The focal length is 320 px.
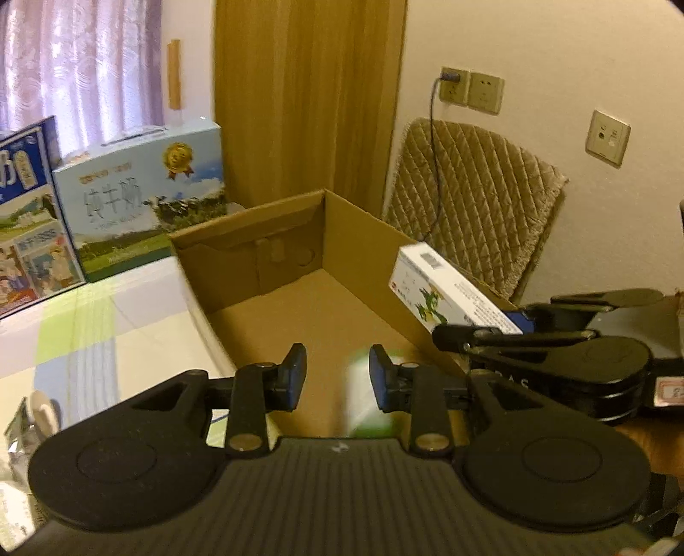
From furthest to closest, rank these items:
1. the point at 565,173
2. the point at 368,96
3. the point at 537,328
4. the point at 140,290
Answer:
1. the point at 368,96
2. the point at 565,173
3. the point at 140,290
4. the point at 537,328

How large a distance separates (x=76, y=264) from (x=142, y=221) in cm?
13.8

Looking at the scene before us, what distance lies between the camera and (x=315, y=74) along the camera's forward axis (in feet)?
2.00

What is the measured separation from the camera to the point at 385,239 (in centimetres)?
35.4

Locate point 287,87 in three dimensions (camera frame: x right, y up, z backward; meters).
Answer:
(-0.113, 0.395, -0.590)

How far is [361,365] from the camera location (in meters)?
0.35

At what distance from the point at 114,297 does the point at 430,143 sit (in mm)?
723

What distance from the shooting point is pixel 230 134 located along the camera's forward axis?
576 mm

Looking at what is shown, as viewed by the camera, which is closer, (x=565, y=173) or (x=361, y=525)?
(x=361, y=525)

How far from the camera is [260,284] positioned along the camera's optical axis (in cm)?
41.9

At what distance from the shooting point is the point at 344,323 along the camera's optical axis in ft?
1.33

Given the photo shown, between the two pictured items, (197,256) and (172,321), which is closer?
(197,256)

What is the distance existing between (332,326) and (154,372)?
22.9 centimetres

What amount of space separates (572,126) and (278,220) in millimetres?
586

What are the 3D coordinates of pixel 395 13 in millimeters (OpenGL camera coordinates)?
(143, 676, -615)

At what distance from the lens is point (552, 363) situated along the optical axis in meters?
0.10

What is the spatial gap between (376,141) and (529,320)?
0.77m

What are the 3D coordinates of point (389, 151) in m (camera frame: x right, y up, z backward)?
(0.144, 0.358, -0.881)

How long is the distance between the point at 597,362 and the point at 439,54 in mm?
806

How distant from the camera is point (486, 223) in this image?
635 millimetres

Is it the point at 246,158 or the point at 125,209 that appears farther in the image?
the point at 246,158

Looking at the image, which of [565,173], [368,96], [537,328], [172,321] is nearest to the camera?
[537,328]

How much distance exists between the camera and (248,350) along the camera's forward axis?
35.6 cm
